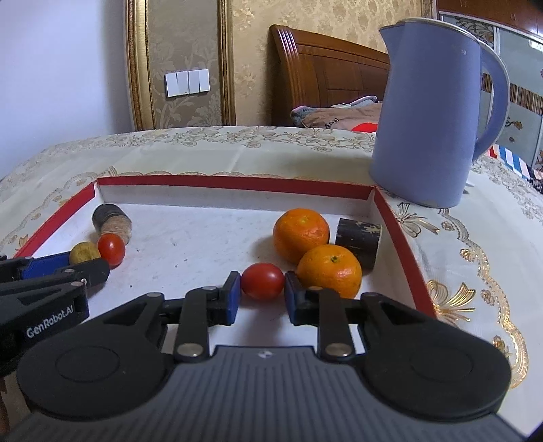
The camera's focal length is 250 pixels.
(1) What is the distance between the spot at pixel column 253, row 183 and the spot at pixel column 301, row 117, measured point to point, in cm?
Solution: 87.5 centimeters
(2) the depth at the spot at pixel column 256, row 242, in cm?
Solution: 21.1 centimeters
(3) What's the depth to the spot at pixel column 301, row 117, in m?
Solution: 1.009 meters
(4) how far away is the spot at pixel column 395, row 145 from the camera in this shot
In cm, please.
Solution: 27.3 centimeters
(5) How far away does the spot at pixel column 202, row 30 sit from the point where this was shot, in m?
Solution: 0.737 meters
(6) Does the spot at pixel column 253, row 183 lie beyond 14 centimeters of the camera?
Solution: yes
